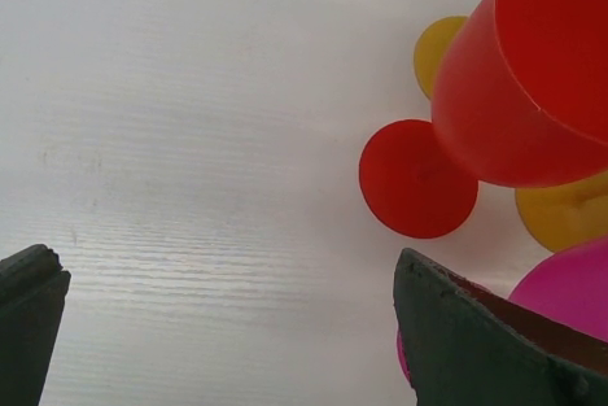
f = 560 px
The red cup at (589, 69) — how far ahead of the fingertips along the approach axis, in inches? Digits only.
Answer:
3.7
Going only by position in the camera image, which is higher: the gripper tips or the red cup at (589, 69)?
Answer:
the red cup at (589, 69)
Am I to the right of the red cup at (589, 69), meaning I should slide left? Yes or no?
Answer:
no
